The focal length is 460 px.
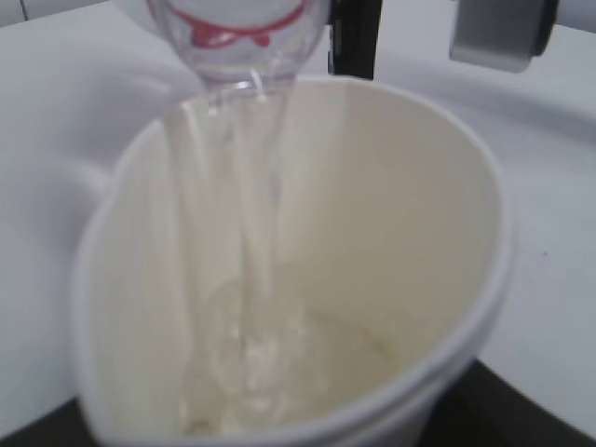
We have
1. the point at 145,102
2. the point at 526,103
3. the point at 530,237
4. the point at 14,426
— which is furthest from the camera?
the point at 526,103

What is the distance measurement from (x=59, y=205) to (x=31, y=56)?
0.567ft

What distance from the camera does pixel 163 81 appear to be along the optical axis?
1.000 feet

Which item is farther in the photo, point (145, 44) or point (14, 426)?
point (145, 44)

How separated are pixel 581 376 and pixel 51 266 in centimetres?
19.2

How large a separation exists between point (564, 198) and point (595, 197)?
0.67 inches

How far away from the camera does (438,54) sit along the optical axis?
0.380 metres

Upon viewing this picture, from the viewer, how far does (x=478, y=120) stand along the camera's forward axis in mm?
294

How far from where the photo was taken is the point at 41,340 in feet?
0.493

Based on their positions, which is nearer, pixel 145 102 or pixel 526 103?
pixel 145 102

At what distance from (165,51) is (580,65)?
33.3 centimetres

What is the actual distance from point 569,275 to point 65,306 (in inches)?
7.71

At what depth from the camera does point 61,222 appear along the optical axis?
195 mm

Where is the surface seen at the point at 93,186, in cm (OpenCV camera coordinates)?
(-9.5, -1.0, 21.4)

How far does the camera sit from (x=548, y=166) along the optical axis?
10.10 inches

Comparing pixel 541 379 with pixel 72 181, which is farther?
pixel 72 181

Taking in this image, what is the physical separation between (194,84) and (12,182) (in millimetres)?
133

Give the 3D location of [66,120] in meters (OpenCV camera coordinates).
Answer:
(-0.129, -0.049, 0.257)

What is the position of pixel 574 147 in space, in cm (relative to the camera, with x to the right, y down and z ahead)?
(16.4, -3.6, 27.5)

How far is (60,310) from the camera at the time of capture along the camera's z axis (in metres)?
0.160

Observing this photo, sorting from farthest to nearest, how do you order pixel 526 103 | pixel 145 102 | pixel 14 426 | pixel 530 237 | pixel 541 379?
pixel 526 103, pixel 145 102, pixel 530 237, pixel 541 379, pixel 14 426

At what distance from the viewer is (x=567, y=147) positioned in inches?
10.80

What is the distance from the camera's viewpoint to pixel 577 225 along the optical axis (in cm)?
21.7
